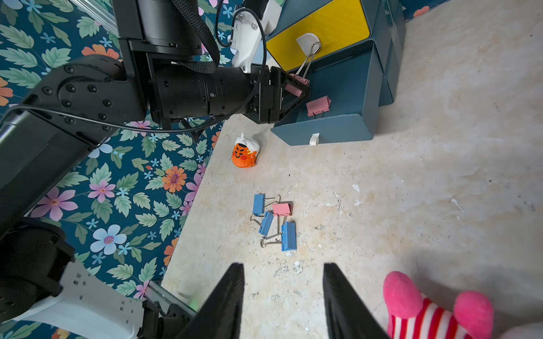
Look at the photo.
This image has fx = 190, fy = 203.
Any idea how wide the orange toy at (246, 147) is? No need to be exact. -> The physical width of the orange toy at (246, 147) comes out to 3 in.
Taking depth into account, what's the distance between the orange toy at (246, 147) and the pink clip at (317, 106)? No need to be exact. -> The orange toy at (246, 147) and the pink clip at (317, 106) sit about 11 in from each other.
